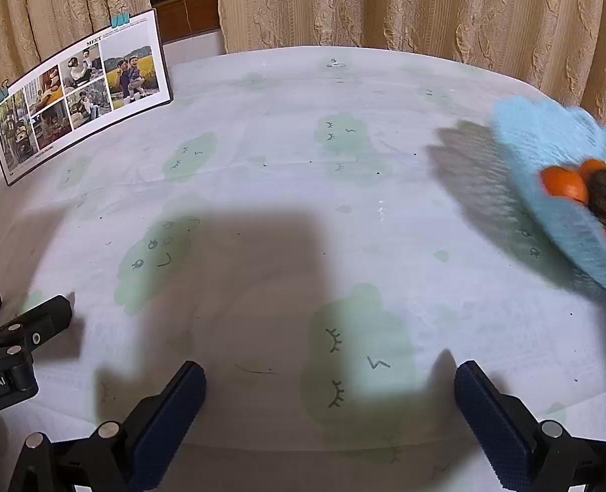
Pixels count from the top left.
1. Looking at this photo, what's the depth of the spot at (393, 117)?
0.25 m.
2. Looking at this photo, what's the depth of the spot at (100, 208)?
0.20 m.
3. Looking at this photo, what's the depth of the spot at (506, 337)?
0.11 m.
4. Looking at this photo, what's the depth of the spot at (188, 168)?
0.22 m.
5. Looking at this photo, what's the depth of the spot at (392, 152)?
0.21 m.
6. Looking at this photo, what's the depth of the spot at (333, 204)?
0.17 m.
